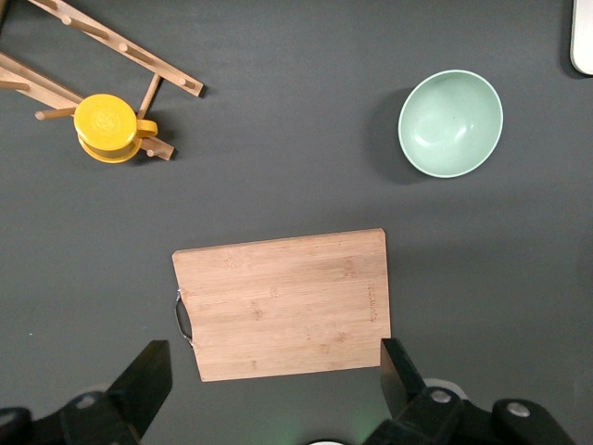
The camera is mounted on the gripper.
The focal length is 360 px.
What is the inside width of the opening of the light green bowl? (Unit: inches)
approx. 5 inches
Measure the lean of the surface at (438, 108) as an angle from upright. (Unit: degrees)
approx. 77°
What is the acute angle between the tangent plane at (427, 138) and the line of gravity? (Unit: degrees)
approx. 82°
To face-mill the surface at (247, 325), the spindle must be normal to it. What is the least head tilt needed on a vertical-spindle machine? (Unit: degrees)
approx. 1°
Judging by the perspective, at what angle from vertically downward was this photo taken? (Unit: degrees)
approx. 15°
